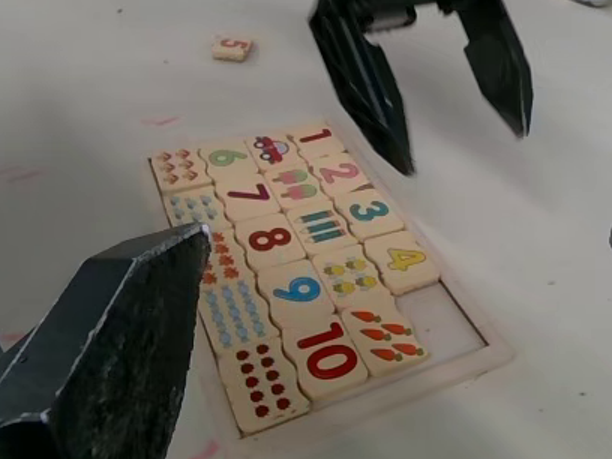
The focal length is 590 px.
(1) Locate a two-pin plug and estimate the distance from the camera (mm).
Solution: The camera can't see the two-pin plug from here.
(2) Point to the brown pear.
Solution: I can't answer that: there isn't a brown pear in the photo.
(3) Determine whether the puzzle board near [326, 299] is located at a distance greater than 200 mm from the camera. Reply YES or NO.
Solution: YES
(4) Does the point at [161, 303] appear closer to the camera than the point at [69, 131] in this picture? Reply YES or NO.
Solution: YES
